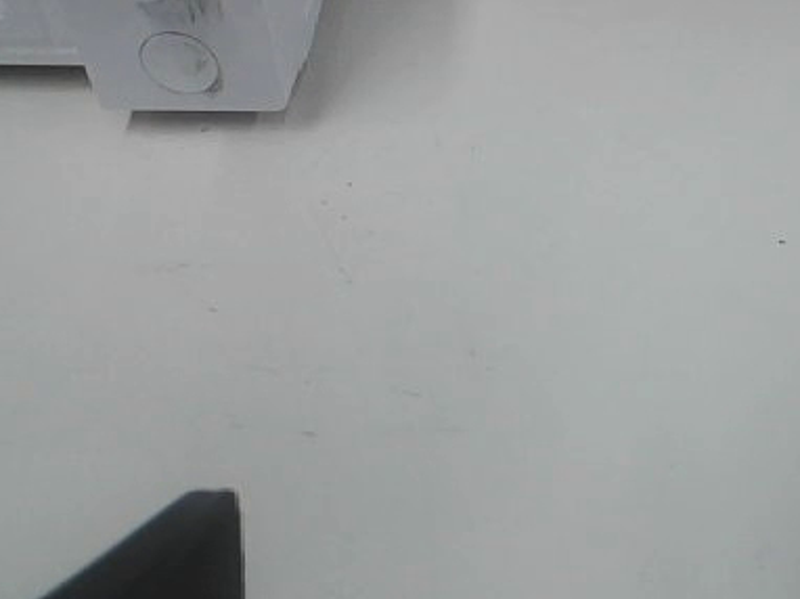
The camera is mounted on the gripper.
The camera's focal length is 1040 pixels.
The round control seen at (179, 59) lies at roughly 50 cm from the camera.
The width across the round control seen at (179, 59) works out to 4 cm.
